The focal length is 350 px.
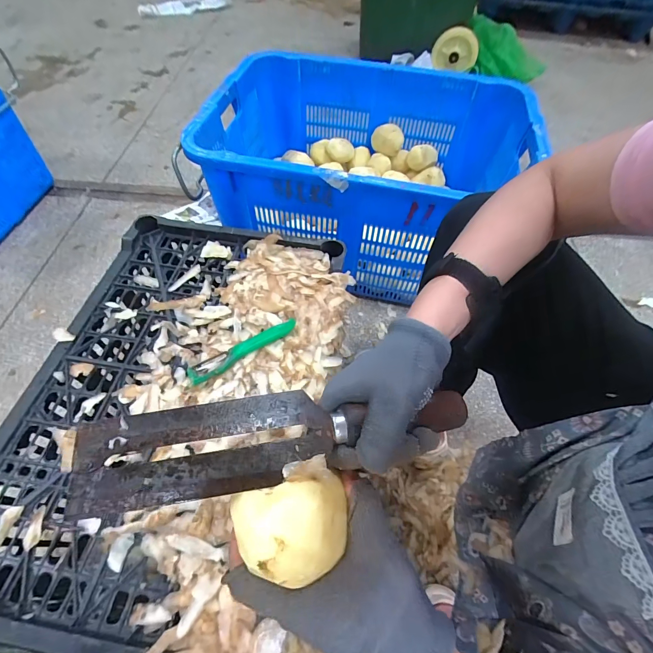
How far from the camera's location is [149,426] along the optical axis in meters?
0.21

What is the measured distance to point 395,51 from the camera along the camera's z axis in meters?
1.23

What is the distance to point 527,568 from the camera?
0.37 metres

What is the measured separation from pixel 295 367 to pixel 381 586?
29.0 centimetres

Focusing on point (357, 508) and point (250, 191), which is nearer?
point (357, 508)

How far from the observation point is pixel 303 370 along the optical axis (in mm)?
459

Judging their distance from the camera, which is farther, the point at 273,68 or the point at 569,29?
the point at 569,29

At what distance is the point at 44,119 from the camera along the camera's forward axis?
1.20 metres

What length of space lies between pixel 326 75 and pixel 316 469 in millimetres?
872

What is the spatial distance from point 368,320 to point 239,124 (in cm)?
54.1

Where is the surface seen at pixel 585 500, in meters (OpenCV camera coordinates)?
(0.237, 0.159, 0.319)

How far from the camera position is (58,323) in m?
0.83

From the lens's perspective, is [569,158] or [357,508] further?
[569,158]

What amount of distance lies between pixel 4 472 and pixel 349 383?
1.422 feet

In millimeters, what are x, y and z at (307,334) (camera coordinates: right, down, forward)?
(-26, 11, 493)

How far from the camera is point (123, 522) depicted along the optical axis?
372mm

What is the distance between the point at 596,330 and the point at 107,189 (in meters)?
1.26

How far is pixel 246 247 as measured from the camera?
0.60 metres

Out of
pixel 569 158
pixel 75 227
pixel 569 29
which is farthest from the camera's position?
pixel 569 29

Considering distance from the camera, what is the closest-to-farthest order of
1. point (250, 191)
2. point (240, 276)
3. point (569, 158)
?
1. point (569, 158)
2. point (240, 276)
3. point (250, 191)

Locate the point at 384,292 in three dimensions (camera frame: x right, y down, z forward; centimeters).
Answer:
(13.9, -8.2, 83.7)

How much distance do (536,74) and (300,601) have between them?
6.334 feet

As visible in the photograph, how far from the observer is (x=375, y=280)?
2.629 ft
